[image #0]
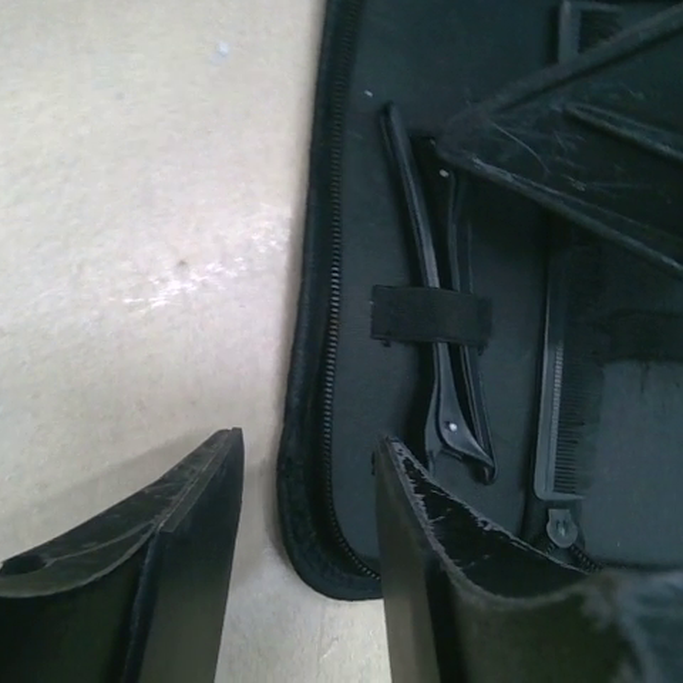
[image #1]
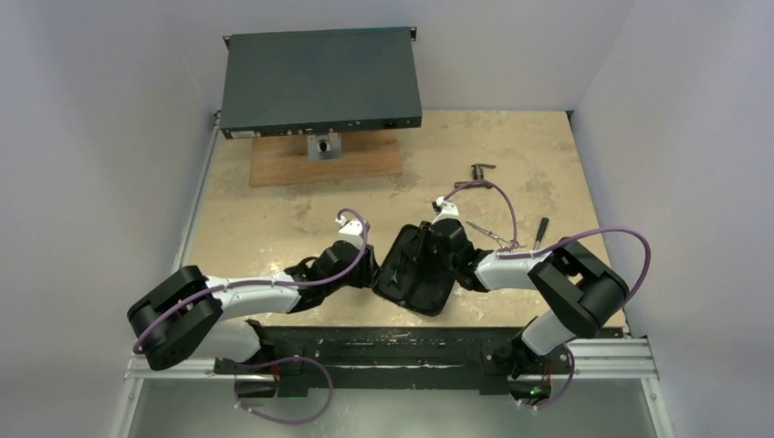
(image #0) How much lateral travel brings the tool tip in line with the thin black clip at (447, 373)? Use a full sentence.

To line the gripper up with the thin black clip at (447, 373), it needs to move 4 cm right.

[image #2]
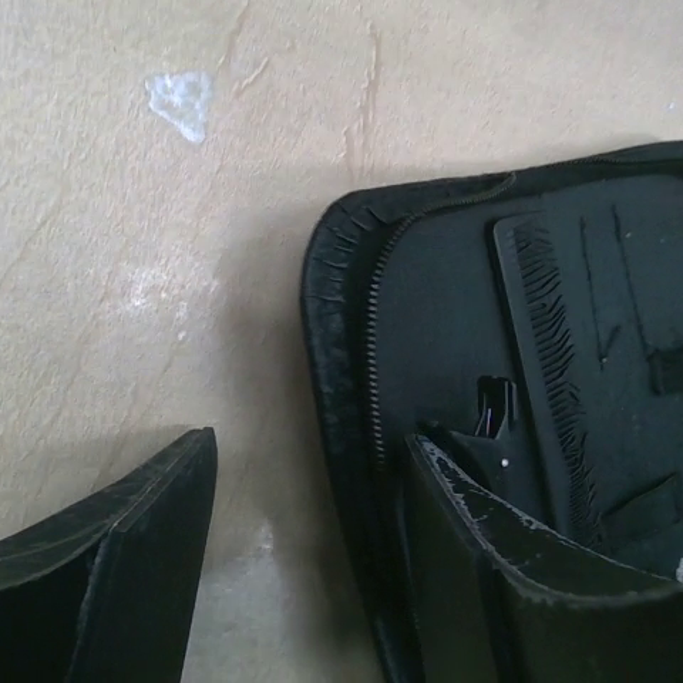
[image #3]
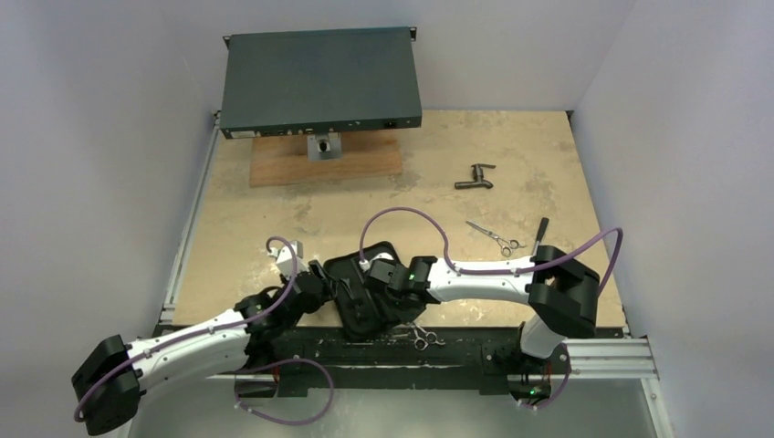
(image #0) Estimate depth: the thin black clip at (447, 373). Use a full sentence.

The image puts the thin black clip at (447, 373) at a depth of 19 cm.

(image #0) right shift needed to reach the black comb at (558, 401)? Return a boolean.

True

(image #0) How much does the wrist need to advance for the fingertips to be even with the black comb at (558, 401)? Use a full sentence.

The approach depth from the fingertips to the black comb at (558, 401) is about 4 cm.

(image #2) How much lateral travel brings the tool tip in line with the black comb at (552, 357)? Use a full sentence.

Taken left-right from the claw, the black comb at (552, 357) is located 8 cm right.

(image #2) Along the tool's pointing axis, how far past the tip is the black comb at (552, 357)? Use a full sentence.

The black comb at (552, 357) lies ahead of the gripper tips, along the gripper axis, by 5 cm.

